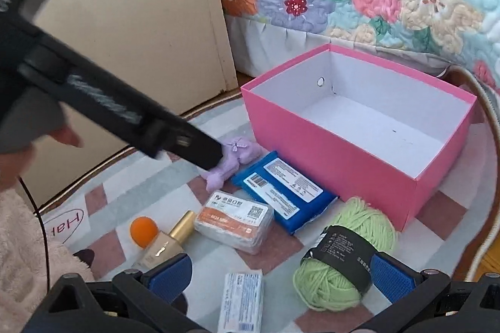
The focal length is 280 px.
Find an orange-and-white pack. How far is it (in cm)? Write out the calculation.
Position in the image: (234, 223)
Edges: (224, 244), (242, 198)
Apparent size = √((242 − 224)² + (244 − 198)²) = 49 px
Actual size ≈ 6.1 cm
Distance = focal length × actual size ÷ apparent size = 280 × 6.1 ÷ 49 = 34.9 cm
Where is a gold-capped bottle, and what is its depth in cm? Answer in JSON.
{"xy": [167, 246], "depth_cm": 32.0}
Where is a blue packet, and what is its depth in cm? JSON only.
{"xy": [283, 190], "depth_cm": 37.4}
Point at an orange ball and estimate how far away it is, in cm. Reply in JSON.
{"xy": [142, 230], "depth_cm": 33.4}
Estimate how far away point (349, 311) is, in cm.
27.8
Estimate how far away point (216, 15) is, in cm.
47.9
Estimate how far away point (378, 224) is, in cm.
27.4
